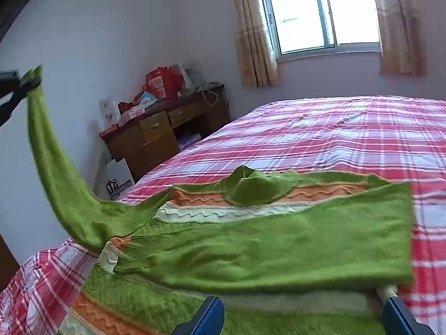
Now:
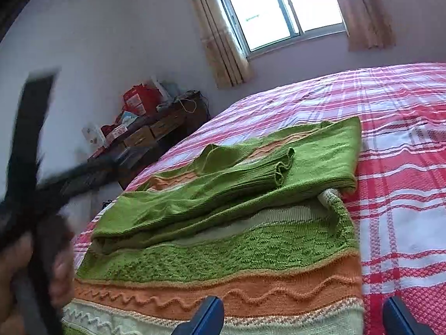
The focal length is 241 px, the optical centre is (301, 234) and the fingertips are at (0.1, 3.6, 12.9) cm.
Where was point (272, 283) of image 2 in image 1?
out of view
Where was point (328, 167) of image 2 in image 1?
[386, 252]
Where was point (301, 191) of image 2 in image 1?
[362, 281]
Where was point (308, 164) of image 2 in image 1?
[362, 238]
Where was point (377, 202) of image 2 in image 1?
[427, 300]
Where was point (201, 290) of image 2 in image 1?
out of view
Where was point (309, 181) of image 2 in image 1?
[369, 268]
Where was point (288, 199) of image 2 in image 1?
[347, 286]
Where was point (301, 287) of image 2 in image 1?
out of view
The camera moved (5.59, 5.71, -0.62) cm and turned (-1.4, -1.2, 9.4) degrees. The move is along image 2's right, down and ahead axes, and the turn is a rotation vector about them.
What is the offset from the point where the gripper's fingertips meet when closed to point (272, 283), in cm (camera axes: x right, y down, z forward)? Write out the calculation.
Match in image 1: out of view, so can't triangulate
Depth by eye ≈ 14.0 cm
Right of the camera = (x - centre x) * depth / focal length = (272 - 301) * 14.0 / 241 = -1.7 cm
Down from the camera = (y - centre y) * depth / focal length = (283 - 234) * 14.0 / 241 = 2.8 cm
From the fingertips = (right, down, depth) - fingertips = (-1.7, 2.8, 14.0) - (0.1, 3.6, 12.9) = (-1.8, -0.8, 1.1) cm
Between the fingers? maybe
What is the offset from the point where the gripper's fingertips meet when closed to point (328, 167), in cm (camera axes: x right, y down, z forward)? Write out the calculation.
Match in image 1: (386, 252)
Lens distortion: small
Corrected for the turn = (386, 252) rotated by (1.4, 1.2, -9.4) degrees = (393, 232)
Disparity in x = 393 - 328 = 65 px
Pixels from centre = 393 - 301 = 92 px
Depth = (focal length * move right - pixels from centre * move ahead) / disparity = (241 * 5.59 - 92 * (-0.62)) / 65 = (1347.19 - (-57.04)) / 65 = 1404.23 / 65 = 21.6 cm
Right of the camera ≈ 2.5 cm
Down from the camera ≈ -6.3 cm
From the fingertips = (right, down, depth) - fingertips = (2.5, -6.3, 21.6) - (0.1, 3.6, 12.9) = (2.4, -9.9, 8.7) cm
Between the fingers? no
